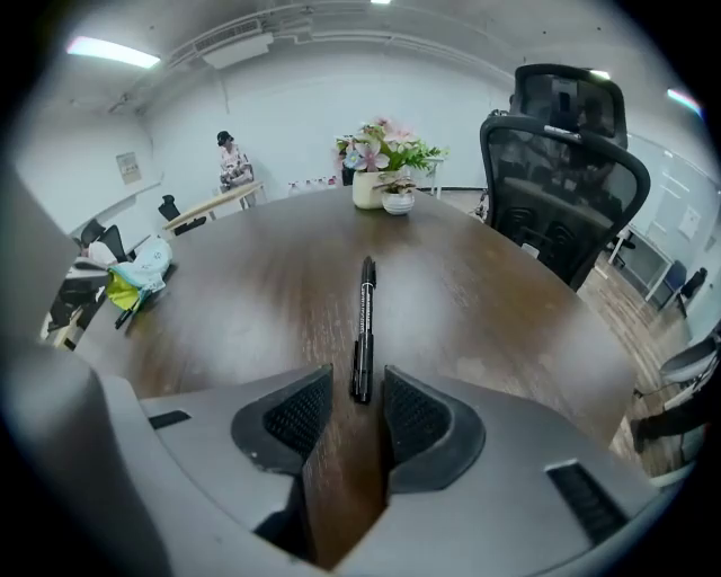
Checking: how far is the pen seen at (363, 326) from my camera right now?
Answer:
0.134 metres
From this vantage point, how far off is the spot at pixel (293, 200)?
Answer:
0.518 metres
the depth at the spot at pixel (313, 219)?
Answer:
0.340 metres
